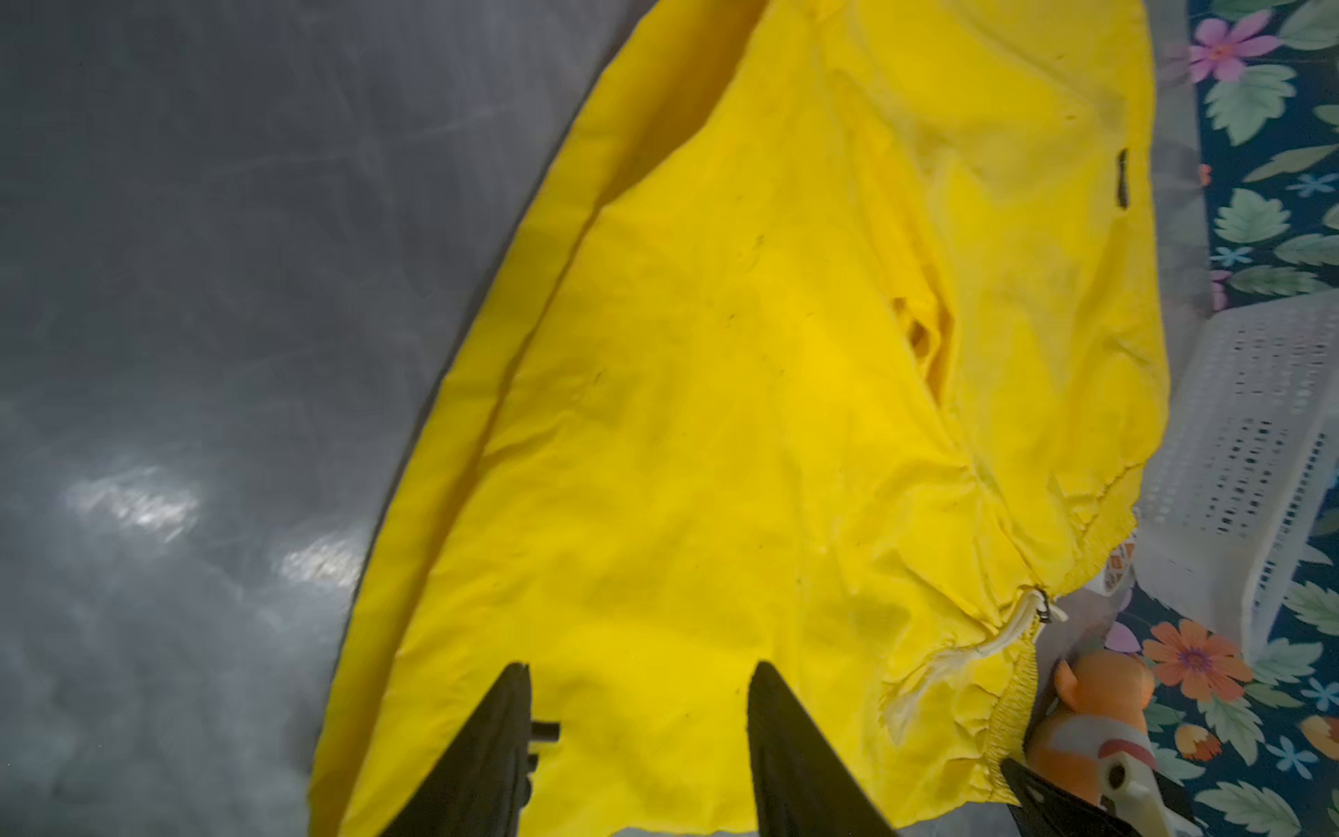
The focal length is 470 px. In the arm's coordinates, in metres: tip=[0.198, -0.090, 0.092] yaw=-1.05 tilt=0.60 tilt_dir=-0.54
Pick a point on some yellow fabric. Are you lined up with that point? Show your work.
Yellow fabric: pixel (797, 420)
Spot straight below the gripper: (516, 541)
Gap right in the picture ≈ 0.128 m
Gap up in the picture ≈ 0.029 m
Picture right, in the arm's axes = (cos(yaw), sin(yaw)) = (cos(-1.05), sin(-1.05)) = (0.498, -0.867)
Picture up, in the arm's axes = (-sin(yaw), cos(yaw)) = (0.867, 0.498)
Move = gap right * picture right + gap up * picture up = 0.128 * (0.498, -0.867) + 0.029 * (0.867, 0.498) = (0.089, -0.097) m
Target = tip + move = (0.198, -0.090) + (0.089, -0.097) = (0.287, -0.187) m
Distance to move = sqrt(0.089^2 + (-0.097)^2) = 0.132 m
Lined up (within 0.02 m)? 0.132 >= 0.02, so no
